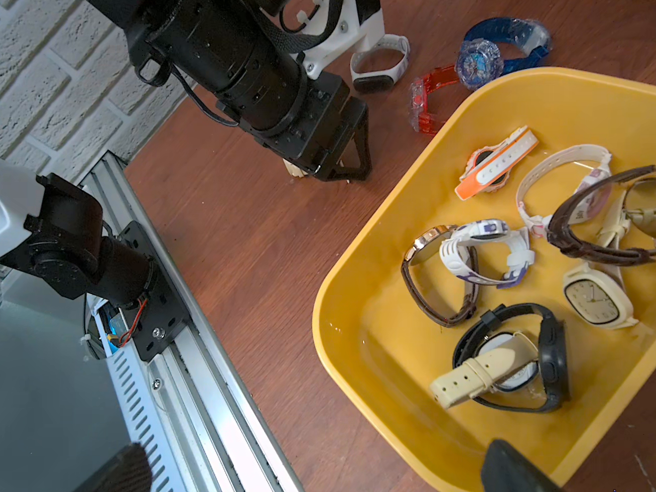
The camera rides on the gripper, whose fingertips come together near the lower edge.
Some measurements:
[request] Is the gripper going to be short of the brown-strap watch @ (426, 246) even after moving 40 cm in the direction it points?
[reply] No
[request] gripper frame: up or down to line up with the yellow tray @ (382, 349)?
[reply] Down
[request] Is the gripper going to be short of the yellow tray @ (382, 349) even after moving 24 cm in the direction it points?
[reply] No
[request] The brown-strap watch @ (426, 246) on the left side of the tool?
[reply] No
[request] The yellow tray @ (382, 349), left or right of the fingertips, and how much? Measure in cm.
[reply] Right 4.8 cm
